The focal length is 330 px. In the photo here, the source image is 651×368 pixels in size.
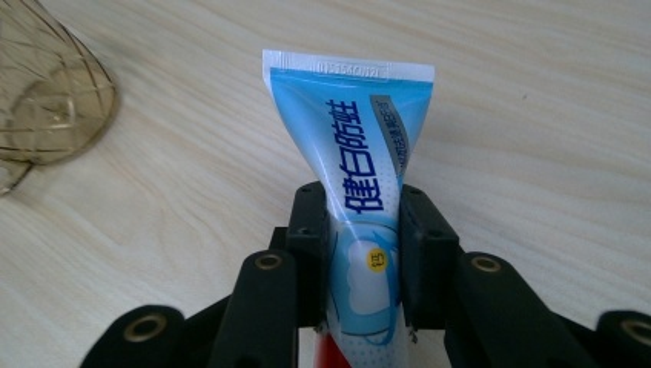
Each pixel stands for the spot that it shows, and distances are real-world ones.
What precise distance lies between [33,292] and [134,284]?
2.02 inches

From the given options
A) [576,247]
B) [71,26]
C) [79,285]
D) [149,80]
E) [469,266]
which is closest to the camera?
[469,266]

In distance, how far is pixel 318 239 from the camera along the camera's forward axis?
0.237ft

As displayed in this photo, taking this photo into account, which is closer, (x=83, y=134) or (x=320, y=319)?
(x=320, y=319)

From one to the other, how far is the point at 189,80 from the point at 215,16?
0.159 feet

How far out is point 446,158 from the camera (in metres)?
0.155

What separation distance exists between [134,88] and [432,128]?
168mm

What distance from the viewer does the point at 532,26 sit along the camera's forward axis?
174 millimetres

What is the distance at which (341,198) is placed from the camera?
0.275ft

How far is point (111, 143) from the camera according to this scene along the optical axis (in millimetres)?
181

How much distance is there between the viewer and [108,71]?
0.655ft

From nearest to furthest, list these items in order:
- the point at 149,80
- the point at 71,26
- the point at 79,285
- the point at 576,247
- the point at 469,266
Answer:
the point at 469,266 → the point at 576,247 → the point at 79,285 → the point at 149,80 → the point at 71,26

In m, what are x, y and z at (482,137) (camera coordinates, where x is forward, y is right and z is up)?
(0.156, 0.074, 0.022)

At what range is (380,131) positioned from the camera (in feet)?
0.288

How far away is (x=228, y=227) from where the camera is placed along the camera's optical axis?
156 mm

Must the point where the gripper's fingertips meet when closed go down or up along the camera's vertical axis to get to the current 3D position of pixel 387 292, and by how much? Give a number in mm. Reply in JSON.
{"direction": "down", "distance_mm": 19}

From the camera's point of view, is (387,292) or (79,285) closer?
(387,292)

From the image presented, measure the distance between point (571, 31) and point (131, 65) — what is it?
0.805 ft

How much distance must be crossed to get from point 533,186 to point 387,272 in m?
0.103

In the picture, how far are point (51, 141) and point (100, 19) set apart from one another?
102 millimetres

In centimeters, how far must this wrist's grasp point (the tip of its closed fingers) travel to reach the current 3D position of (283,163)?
6.2

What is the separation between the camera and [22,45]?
5.31 inches

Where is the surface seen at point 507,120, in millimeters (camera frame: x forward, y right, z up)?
(158, 87, 30)

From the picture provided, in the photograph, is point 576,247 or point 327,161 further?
point 576,247

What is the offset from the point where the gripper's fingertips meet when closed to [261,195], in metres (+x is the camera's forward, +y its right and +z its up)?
(0.047, -0.039, 0.001)

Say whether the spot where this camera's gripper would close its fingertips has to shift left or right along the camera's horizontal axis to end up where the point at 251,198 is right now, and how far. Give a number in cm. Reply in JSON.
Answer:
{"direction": "left", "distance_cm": 4.4}

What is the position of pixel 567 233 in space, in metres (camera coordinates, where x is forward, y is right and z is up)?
(0.137, 0.100, -0.021)
